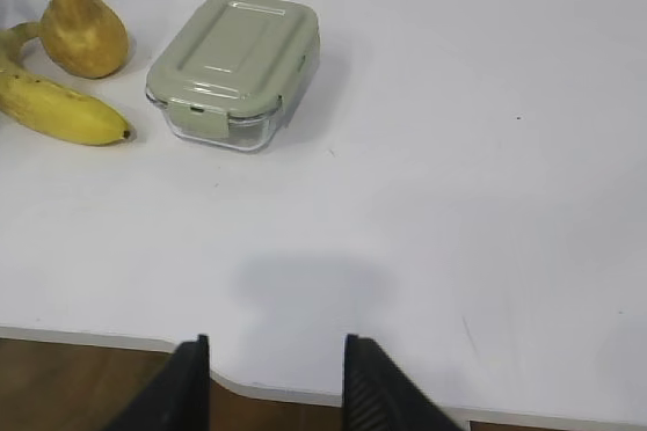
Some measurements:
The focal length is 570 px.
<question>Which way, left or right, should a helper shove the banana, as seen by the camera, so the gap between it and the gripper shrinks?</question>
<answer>right</answer>
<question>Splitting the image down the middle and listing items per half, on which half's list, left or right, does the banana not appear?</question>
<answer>right</answer>
